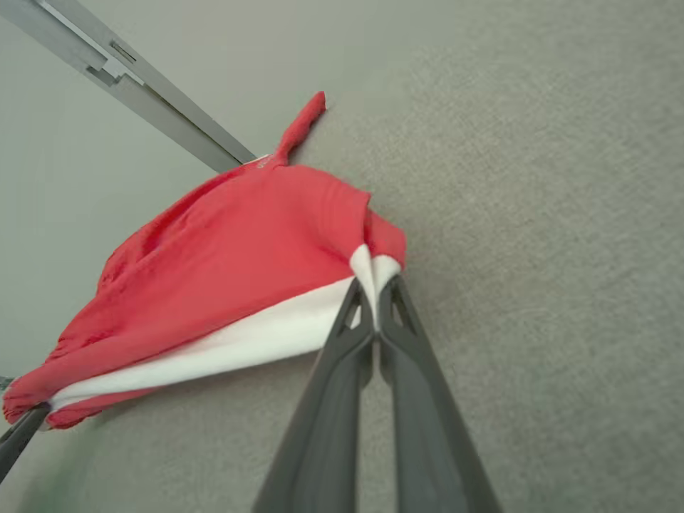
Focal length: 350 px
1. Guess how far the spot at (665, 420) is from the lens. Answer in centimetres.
Around 9.7 centimetres.
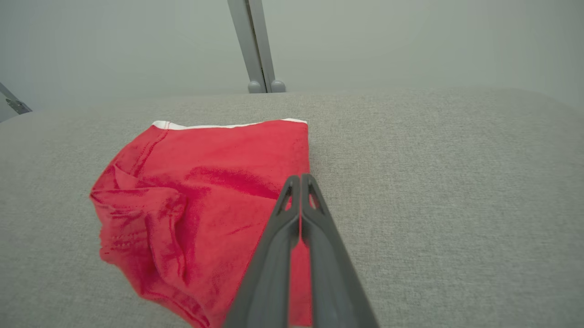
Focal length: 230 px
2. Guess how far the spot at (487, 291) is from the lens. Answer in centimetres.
Around 14.8 centimetres.
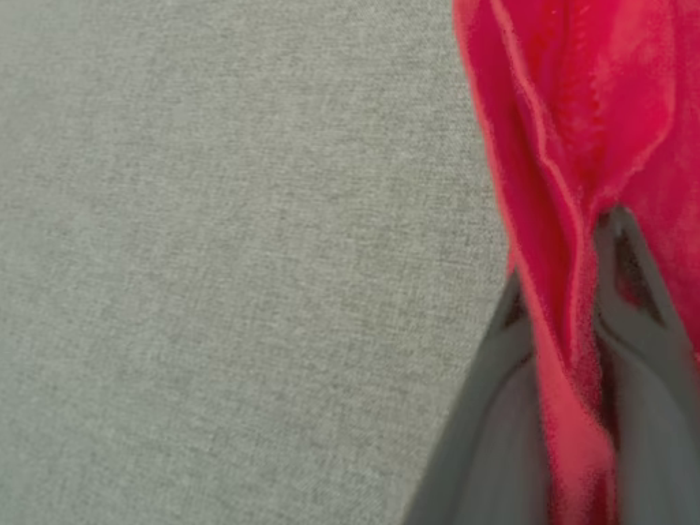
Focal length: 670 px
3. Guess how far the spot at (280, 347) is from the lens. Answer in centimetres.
Around 21.4 centimetres.
